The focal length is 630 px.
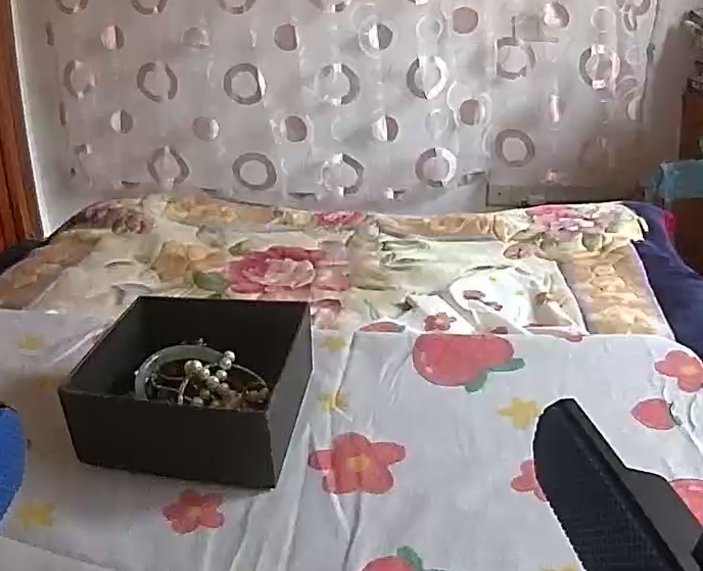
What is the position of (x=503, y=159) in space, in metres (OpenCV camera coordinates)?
(0.546, -0.437, 2.170)

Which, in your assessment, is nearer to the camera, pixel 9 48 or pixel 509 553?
pixel 509 553

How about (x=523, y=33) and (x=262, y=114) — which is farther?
(x=262, y=114)

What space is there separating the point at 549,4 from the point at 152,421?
2.040 meters

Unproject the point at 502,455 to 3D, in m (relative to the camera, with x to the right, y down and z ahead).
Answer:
(0.092, 0.103, 0.365)

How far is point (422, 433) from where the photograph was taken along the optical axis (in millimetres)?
388

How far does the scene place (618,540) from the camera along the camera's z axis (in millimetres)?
82

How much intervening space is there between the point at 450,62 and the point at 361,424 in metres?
1.880

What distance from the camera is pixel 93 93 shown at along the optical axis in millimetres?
2150

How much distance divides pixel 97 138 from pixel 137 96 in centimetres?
24.0

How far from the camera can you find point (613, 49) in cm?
194.5

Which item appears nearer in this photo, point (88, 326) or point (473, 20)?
point (88, 326)

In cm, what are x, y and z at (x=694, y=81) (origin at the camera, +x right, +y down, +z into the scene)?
(127.6, -70.7, 197.4)

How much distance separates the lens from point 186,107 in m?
2.161

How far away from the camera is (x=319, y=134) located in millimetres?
2181

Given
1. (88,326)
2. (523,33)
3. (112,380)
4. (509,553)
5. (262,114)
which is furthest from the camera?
(262,114)

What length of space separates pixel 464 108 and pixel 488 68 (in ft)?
0.544

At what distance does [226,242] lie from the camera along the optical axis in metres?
1.401

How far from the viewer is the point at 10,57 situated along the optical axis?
2026 millimetres

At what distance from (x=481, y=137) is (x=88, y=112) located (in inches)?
57.77

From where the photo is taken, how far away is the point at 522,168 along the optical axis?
2.169m

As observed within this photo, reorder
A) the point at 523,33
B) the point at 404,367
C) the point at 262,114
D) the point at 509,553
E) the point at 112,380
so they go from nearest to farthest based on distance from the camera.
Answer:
the point at 509,553
the point at 112,380
the point at 404,367
the point at 523,33
the point at 262,114

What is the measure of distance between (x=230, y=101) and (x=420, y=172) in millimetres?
724
